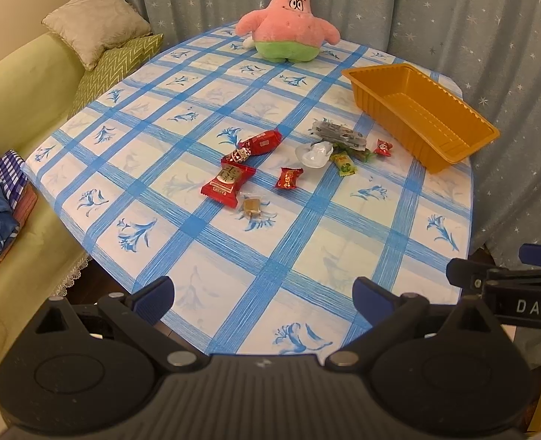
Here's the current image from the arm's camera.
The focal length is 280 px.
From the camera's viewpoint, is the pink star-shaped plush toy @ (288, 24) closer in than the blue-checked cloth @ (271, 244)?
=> Nope.
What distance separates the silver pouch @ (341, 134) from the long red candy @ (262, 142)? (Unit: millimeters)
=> 117
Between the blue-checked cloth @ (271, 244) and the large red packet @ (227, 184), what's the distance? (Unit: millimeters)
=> 93
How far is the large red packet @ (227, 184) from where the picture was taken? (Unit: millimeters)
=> 344
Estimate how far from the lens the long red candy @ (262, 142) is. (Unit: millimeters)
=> 396
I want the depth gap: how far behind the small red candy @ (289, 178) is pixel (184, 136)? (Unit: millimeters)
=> 80
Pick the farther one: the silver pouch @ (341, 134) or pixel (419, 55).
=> pixel (419, 55)
